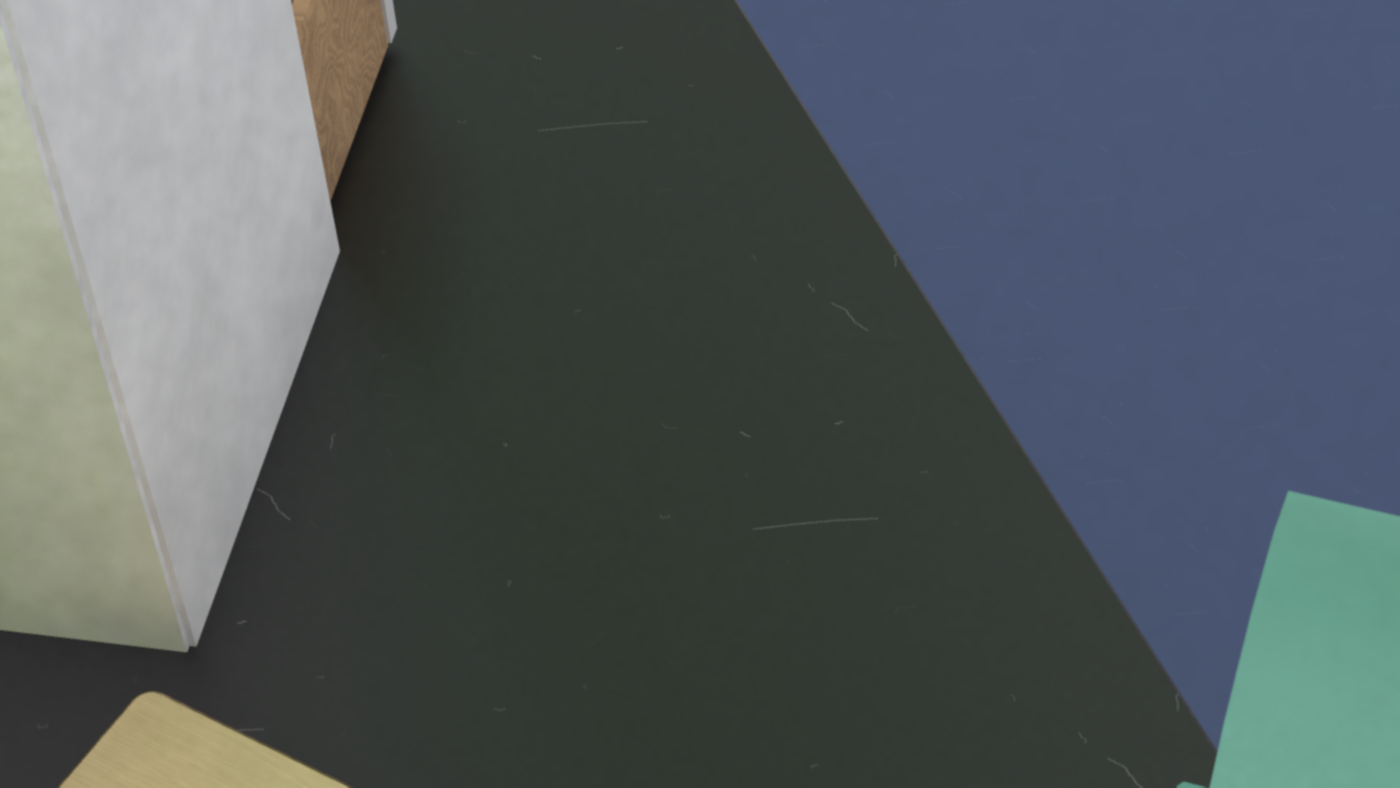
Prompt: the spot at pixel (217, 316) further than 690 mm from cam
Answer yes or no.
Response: yes

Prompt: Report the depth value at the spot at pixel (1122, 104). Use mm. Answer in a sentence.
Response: Measured from the camera, the spot at pixel (1122, 104) is 2792 mm away.

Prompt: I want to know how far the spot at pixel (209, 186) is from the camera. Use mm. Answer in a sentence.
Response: Measured from the camera, the spot at pixel (209, 186) is 1173 mm away.

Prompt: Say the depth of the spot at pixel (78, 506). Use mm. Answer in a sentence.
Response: The range from the camera to the spot at pixel (78, 506) is 1151 mm.

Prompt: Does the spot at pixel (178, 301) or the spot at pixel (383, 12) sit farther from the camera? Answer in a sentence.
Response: Depth comparison of the spot at pixel (178, 301) and the spot at pixel (383, 12): the farther is the spot at pixel (383, 12).

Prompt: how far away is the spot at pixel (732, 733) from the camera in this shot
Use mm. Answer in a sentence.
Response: The spot at pixel (732, 733) is at a depth of 1176 mm.

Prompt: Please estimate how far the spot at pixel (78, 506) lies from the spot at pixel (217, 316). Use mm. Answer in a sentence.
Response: As the crow flies, the spot at pixel (78, 506) to the spot at pixel (217, 316) is 105 mm.

